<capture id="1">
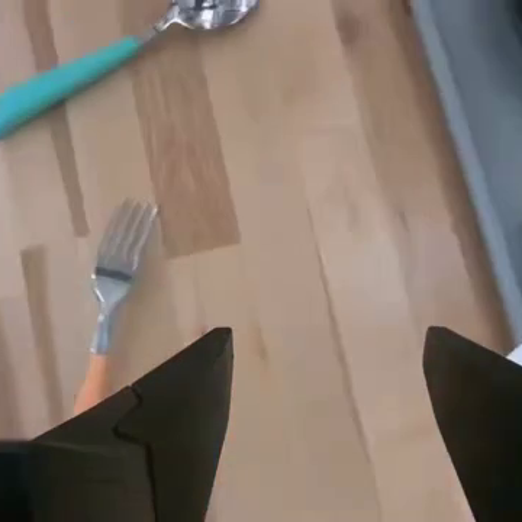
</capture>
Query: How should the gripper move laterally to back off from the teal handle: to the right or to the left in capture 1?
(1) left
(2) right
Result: 2
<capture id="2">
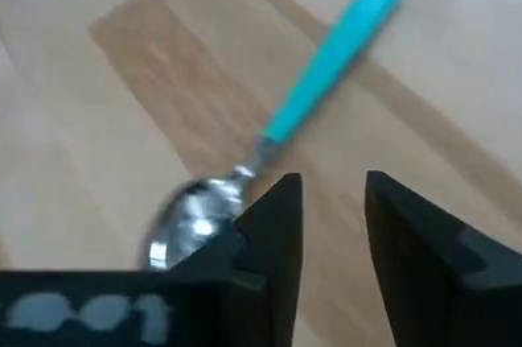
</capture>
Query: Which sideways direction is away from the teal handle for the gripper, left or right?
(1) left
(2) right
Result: 1
